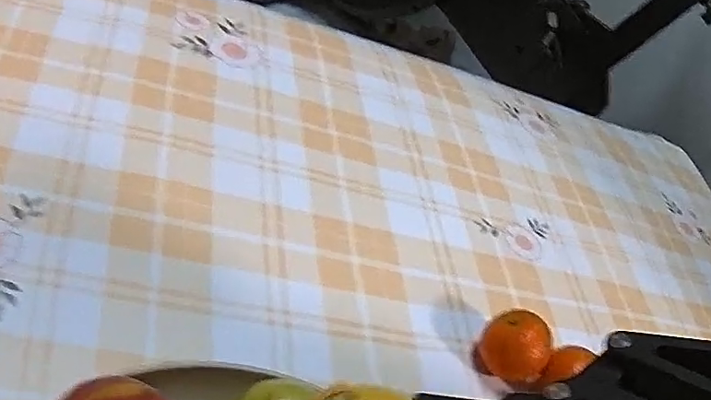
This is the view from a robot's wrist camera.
Width-wise, the orange at (514, 350) comes in at 1.4 inches.
